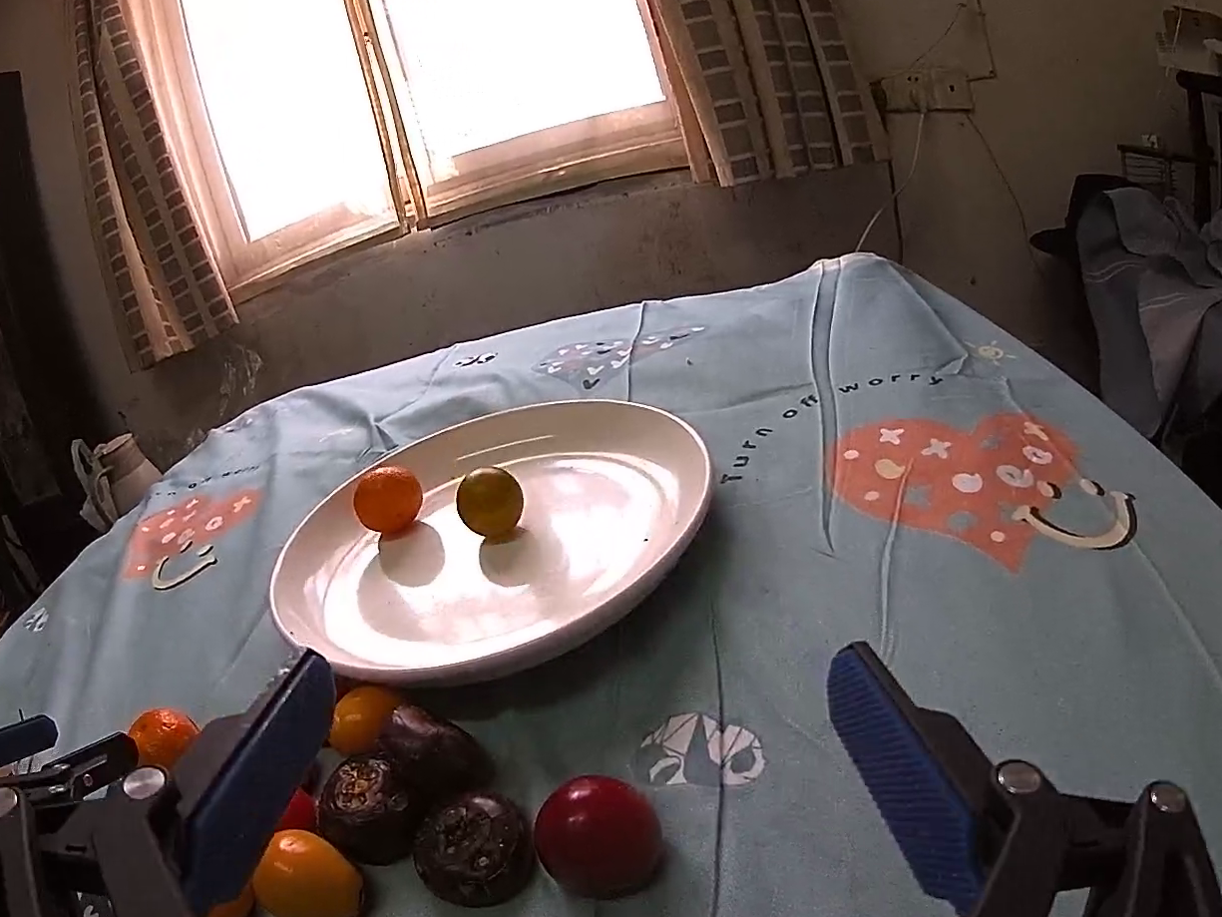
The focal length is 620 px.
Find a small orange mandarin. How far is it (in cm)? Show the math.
Position in the image: (387, 500)
Opposite edges: (388, 466), (388, 537)
Apparent span = 537 − 466 = 71 px
Real span ≈ 4.4 cm
Distance from the camera = focal length × real span / apparent span = 620 × 4.4 / 71 = 38.4 cm
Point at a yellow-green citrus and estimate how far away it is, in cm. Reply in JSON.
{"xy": [490, 502], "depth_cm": 33.8}
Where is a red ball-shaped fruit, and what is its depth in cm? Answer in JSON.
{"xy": [600, 836], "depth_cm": 15.5}
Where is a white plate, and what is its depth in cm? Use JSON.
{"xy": [654, 527], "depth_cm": 31.5}
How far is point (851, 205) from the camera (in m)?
0.973
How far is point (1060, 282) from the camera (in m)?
0.949
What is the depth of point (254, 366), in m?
1.203
